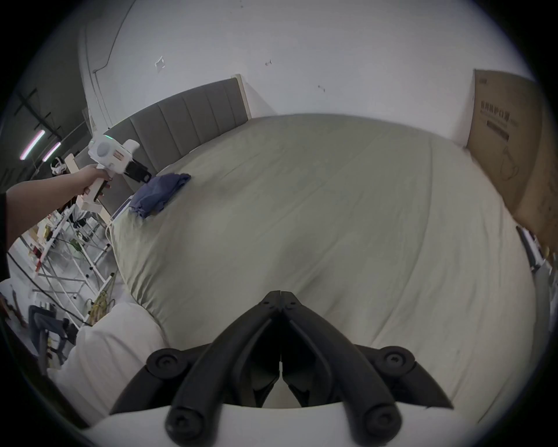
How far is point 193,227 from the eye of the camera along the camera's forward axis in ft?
1.058

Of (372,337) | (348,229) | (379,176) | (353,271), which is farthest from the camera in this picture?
(379,176)

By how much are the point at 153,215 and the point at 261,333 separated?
504mm

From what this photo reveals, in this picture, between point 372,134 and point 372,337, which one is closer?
point 372,337

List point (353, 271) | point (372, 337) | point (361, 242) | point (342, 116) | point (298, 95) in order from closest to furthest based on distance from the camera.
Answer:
point (372, 337) < point (353, 271) < point (361, 242) < point (342, 116) < point (298, 95)

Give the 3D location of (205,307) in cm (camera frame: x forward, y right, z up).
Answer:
(20.3, -10.5, -12.0)

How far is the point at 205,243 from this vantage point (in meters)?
0.285

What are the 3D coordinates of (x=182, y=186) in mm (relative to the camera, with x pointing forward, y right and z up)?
(480, -321, 123)

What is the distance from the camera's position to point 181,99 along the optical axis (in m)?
0.628

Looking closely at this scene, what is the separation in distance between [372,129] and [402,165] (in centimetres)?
33.8

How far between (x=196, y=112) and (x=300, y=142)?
0.696 m

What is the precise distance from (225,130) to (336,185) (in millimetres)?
960

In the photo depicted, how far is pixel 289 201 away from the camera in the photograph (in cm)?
31.9

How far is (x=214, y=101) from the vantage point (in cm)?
80.1

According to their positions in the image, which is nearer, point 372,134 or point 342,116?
point 372,134

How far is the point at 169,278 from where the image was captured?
0.247m

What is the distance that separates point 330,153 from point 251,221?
1.005 feet

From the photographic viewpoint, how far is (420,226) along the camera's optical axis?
0.217 m

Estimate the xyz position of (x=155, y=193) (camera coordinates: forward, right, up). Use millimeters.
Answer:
(401, -367, 90)

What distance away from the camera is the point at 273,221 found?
0.950 feet

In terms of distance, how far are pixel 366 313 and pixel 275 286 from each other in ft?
0.401

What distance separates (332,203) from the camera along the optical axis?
11.48 inches
